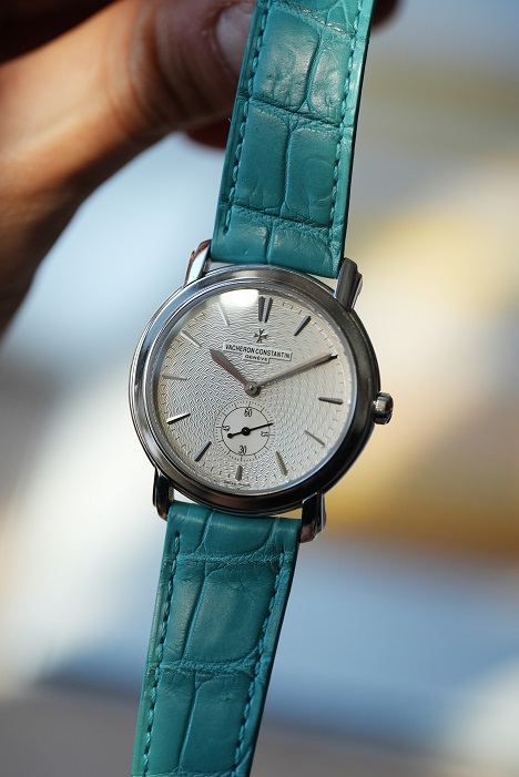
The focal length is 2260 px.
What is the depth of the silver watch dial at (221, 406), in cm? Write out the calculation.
Edges: (256, 270), (256, 500)
True span ≈ 3.2 cm
Apparent span = 500 - 270 = 230 px
Distance from the camera = focal length · true span / apparent span = 2260 · 3.2 / 230 = 31.4 cm
